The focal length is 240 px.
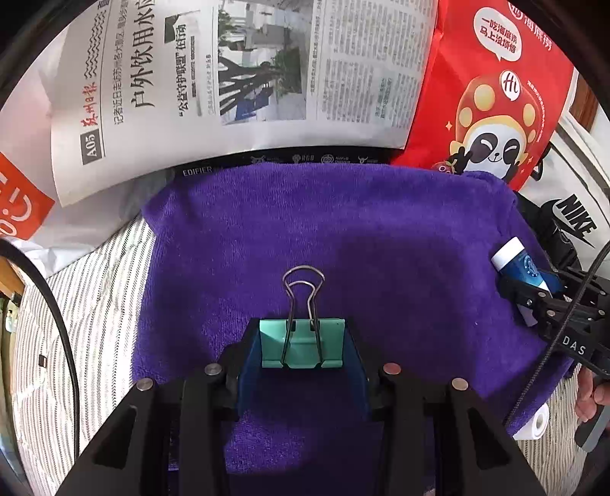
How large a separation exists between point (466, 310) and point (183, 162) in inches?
8.84

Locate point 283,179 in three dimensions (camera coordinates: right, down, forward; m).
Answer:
(-0.013, -0.060, 0.159)

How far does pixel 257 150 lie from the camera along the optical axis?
159mm

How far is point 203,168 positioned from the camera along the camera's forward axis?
156 mm

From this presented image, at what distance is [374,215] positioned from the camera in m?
0.179

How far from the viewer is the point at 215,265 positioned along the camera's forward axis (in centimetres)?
14.2

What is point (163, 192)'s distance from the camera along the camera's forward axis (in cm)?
14.3

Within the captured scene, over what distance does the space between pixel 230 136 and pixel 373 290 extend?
0.465ft

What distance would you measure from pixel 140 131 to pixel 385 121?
0.578 feet

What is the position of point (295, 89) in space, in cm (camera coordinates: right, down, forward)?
(-0.4, -12.0, 12.7)

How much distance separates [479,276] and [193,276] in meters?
0.219

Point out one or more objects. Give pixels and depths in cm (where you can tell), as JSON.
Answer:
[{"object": "white roll", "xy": [536, 424]}, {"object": "teal binder clip", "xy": [300, 343], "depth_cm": 11.0}, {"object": "bottle", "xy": [522, 263]}, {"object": "red panda-print bag", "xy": [492, 99]}, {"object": "folded newspaper", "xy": [228, 76], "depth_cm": 11.0}, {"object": "purple towel", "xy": [343, 237], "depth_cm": 16.7}]

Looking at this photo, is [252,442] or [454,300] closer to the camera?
[252,442]

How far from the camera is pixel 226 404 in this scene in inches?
2.44

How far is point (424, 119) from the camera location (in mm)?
152

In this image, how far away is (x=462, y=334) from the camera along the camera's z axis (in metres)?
0.130

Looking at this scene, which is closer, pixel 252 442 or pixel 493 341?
pixel 252 442

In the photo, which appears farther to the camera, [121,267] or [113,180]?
[121,267]
